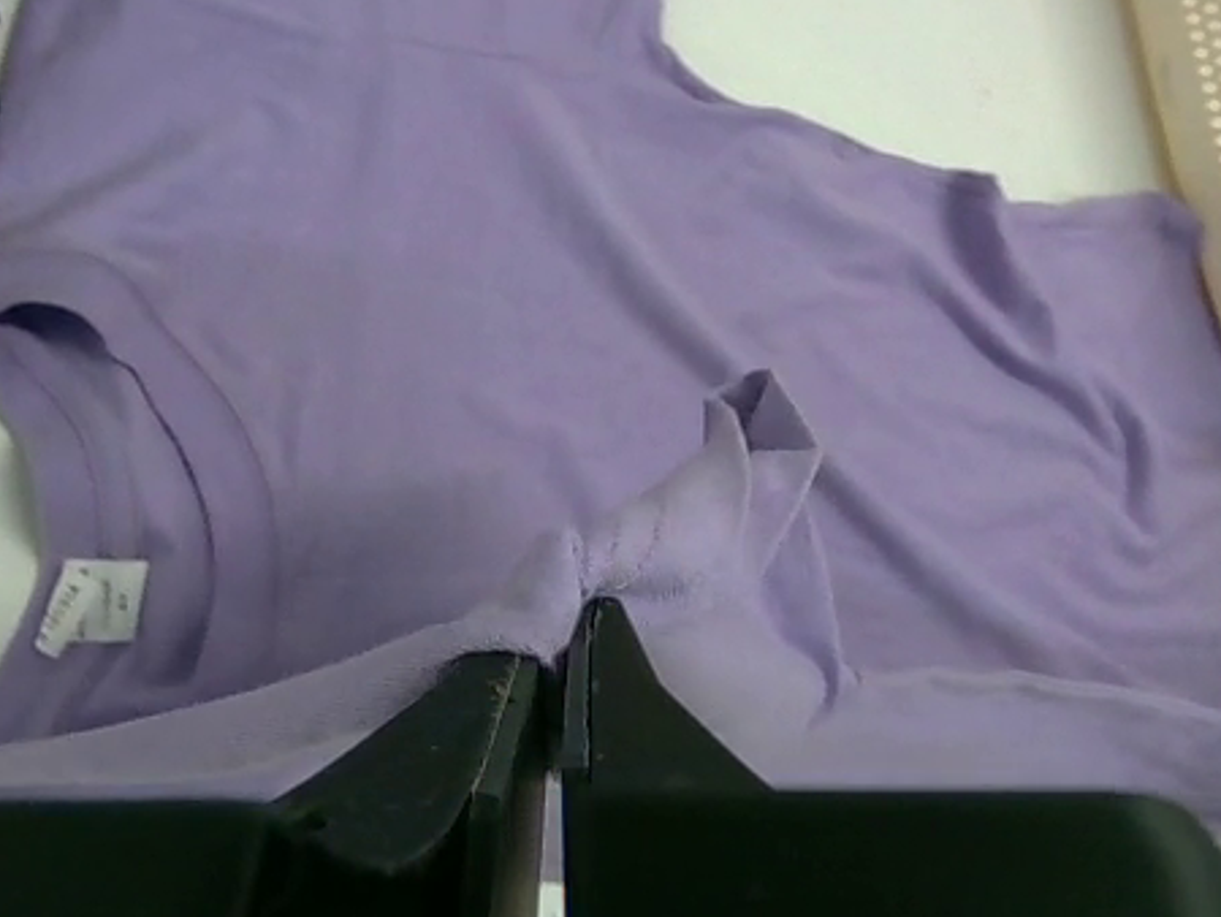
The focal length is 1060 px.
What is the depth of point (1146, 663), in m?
0.513
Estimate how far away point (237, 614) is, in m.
0.328
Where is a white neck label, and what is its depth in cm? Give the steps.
Location: (88, 609)
Opposite edges: (85, 643), (98, 560)
Apparent span = √((98 - 85)² + (643 - 560)²) = 84 px
Real span ≈ 2.5 cm
Distance from the camera = focal length × real span / apparent span = 1060 × 2.5 / 84 = 31.5 cm
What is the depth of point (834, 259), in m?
0.473
